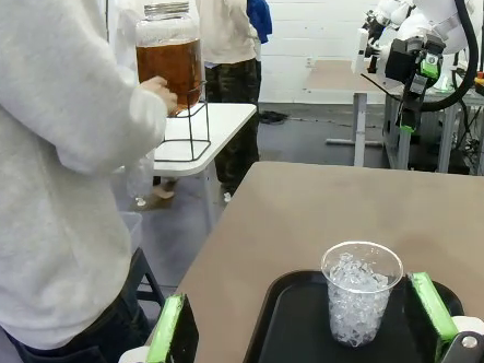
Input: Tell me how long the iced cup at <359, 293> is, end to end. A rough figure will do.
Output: The span of the iced cup at <359, 293> along its longest direction is 12 cm.
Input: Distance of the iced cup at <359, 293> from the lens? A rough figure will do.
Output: Looking through the camera, the iced cup at <359, 293> is about 39 cm away.
